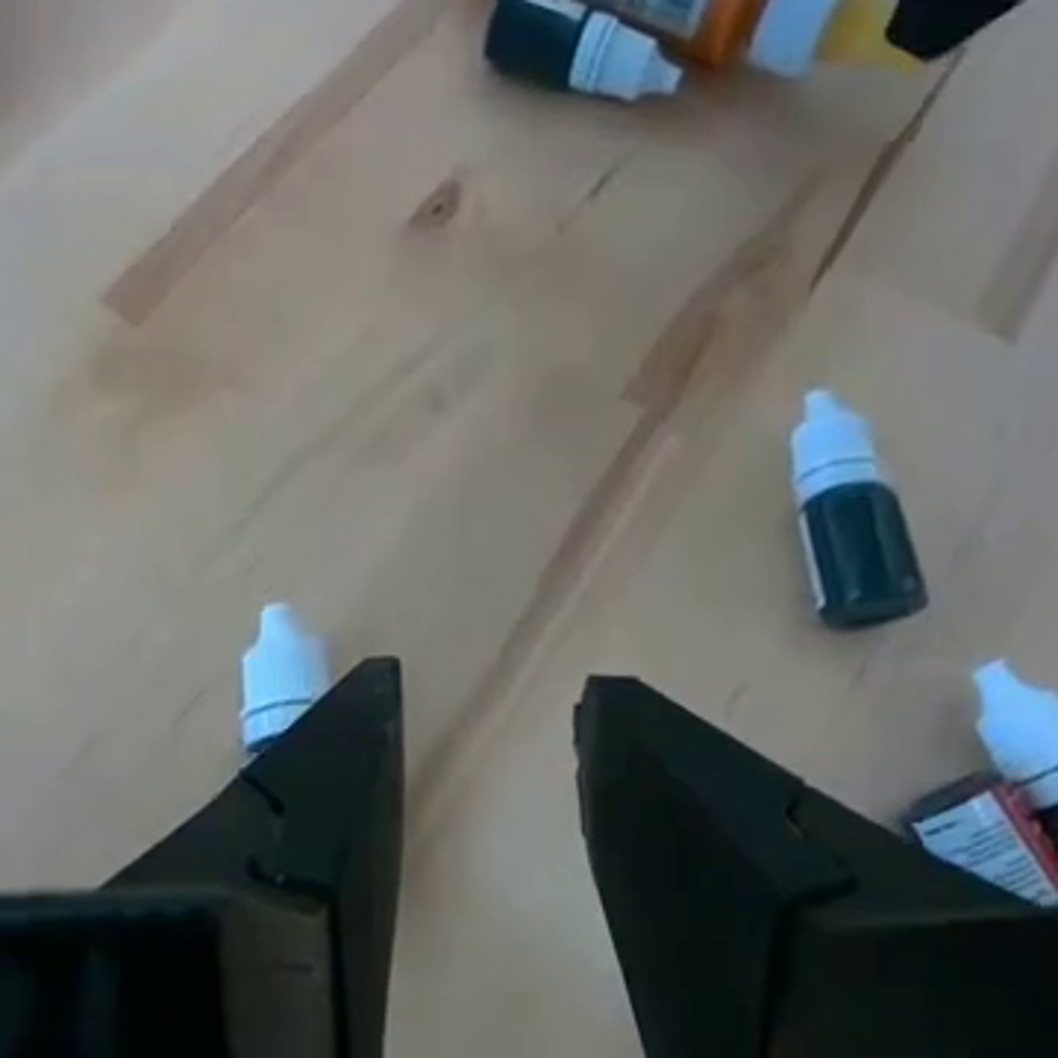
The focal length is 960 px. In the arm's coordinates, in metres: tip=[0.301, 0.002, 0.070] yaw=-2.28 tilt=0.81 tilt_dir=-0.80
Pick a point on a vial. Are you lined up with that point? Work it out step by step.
Vial: at (274, 674)
Going straight down, the gripper lands at: (436, 814)
Error right in the image ~ -0.030 m
Error up in the image ~ 0.021 m
Image right, in the arm's axes = (cos(yaw), sin(yaw)) = (cos(-2.28), sin(-2.28)) = (-0.651, -0.759)
Image up, in the arm's axes = (-sin(yaw), cos(yaw)) = (0.759, -0.651)
Move = error right * image right + error up * image up = -0.030 * (-0.651, -0.759) + 0.021 * (0.759, -0.651) = (0.035, 0.009) m
Goal = tip + move = (0.301, 0.002) + (0.035, 0.009) = (0.336, 0.011) m
Length of the move = sqrt(0.035**2 + 0.009**2) = 0.036 m
Lined up (within 0.02 m)? 0.036 >= 0.02, so no
